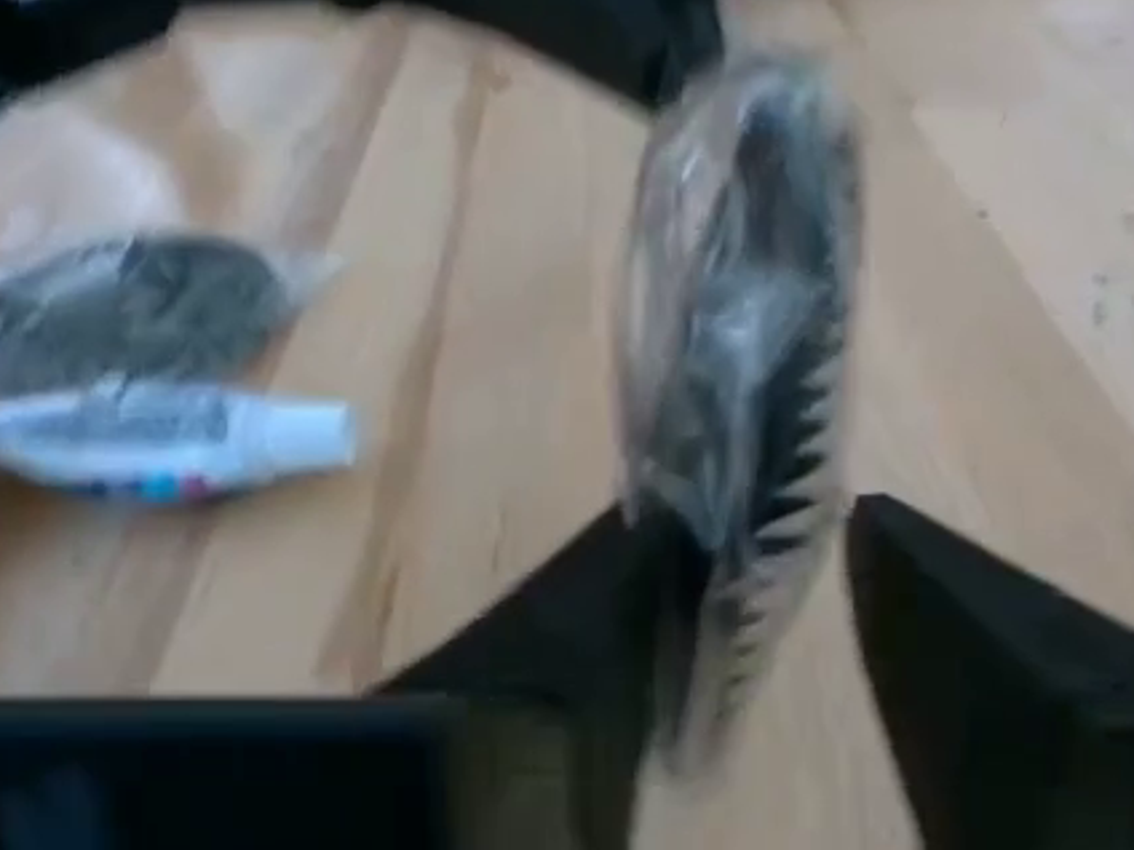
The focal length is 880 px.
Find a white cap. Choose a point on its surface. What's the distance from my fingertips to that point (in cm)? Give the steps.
Where the fingertips would meet: pixel (750, 525), depth: about 10.9 cm
White cap: pixel (306, 431), depth: about 21.0 cm
Forward = object depth - fingertip depth = 21.0 - 10.9 = 10.1 cm
Right of the fingertips: about -9.7 cm
Down from the fingertips: about -0.5 cm
Distance = sqrt(forward^2 + right^2 + down^2) = sqrt(10.1^2 + (-9.7)^2 + (-0.5)^2) = 14.0 cm
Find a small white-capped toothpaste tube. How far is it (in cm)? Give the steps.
Pixel: (140, 439)
Opposite edges: (149, 383), (149, 501)
Apparent size = 501 - 383 = 118 px
Real size: about 2.9 cm
Distance from the camera = focal length * real size / apparent size = 880 * 2.9 / 118 = 21.6 cm
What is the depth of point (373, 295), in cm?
28.3
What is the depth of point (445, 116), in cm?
38.6
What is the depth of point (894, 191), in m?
0.32
